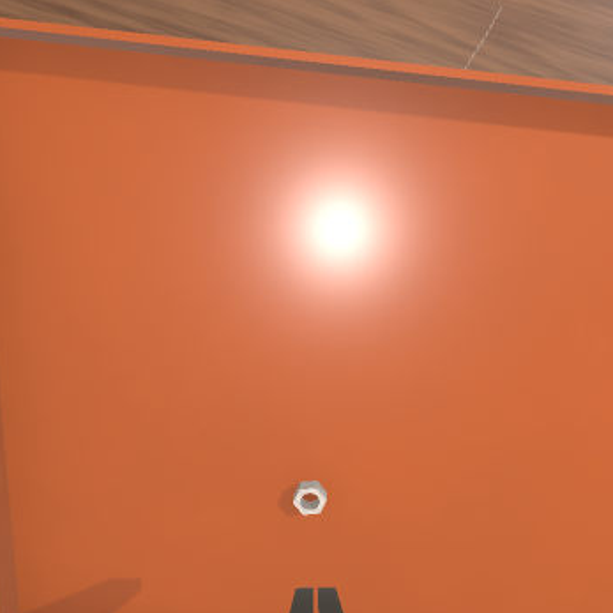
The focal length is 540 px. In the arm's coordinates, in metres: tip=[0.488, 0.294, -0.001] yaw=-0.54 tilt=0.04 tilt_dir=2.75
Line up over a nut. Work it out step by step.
Nut: at (306, 504)
Spot straight below the gripper: (319, 474)
Error right in the picture ≈ -0.004 m
Error up in the picture ≈ -0.011 m
Picture right, in the arm's axes = (cos(yaw), sin(yaw)) = (cos(-0.54), sin(-0.54)) = (0.858, -0.514)
Picture up, in the arm's axes = (-sin(yaw), cos(yaw)) = (0.514, 0.858)
Move = error right × picture right + error up × picture up = -0.004 × (0.858, -0.514) + (-0.011) × (0.514, 0.858) = (-0.009, -0.007) m
Goal = tip + move = (0.488, 0.294) + (-0.009, -0.007) = (0.479, 0.287) m
Length of the move = √((-0.009)² + (-0.007)²) = 0.011 m
Lined up before the move (within 0.02 m)? 0.011 < 0.02, so yes
